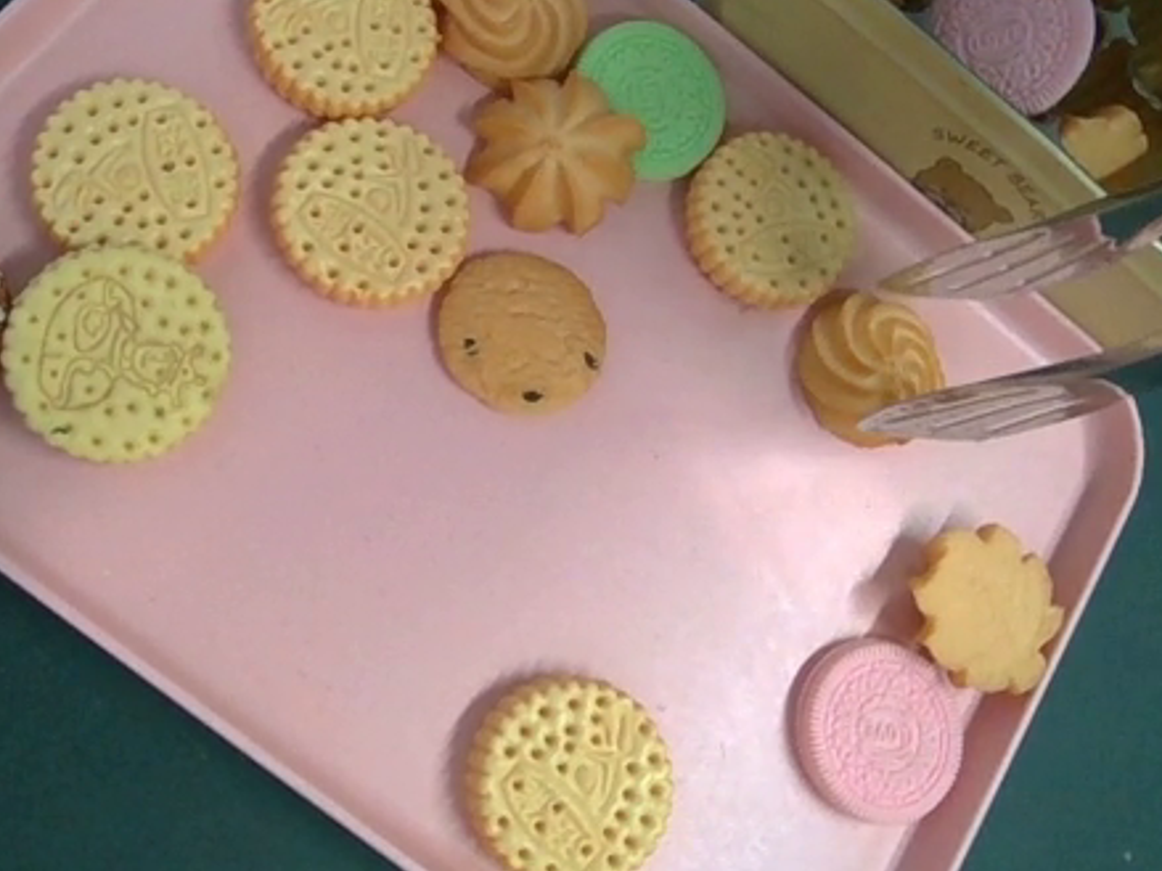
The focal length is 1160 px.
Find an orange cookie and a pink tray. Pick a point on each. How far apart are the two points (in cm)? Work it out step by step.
Orange cookie: pixel (345, 35), depth ≈ 28.6 cm
Pink tray: pixel (393, 546), depth ≈ 27.2 cm
Offset in the image plane ≈ 12.5 cm
Depth offset = 28.6 − 27.2 = 1.4 cm
Total distance = √(offset in the image plane² + depth offset²) = √(12.5² + 1.4²) = 12.6 cm
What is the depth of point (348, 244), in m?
0.28
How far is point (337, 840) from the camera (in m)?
0.26
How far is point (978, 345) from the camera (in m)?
0.33
